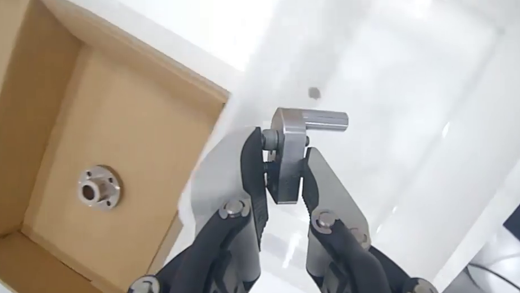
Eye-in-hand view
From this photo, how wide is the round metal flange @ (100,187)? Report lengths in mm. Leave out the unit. 53
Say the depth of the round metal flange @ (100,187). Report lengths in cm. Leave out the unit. 31.1
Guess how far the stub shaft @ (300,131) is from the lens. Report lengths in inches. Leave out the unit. 5.0
